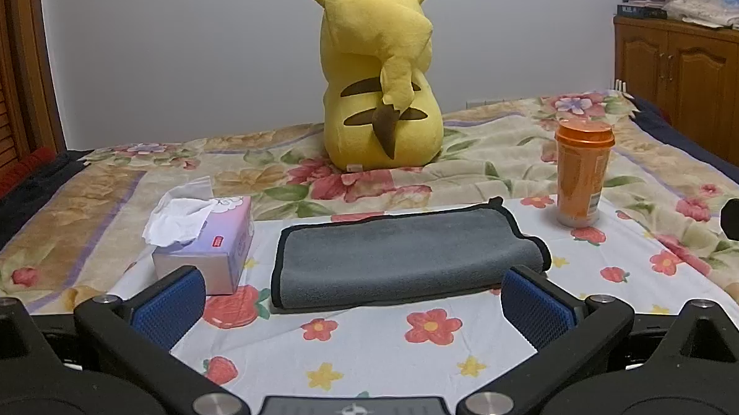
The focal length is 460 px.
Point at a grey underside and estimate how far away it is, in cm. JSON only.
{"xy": [429, 255], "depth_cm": 52.9}
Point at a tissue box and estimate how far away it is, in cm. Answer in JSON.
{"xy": [220, 250], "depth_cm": 48.2}
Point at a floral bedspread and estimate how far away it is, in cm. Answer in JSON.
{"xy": [82, 242], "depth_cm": 62.2}
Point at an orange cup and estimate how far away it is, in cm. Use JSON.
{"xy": [584, 141], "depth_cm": 53.6}
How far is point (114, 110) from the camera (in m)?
1.837
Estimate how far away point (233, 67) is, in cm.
183.2
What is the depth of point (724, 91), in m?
1.232
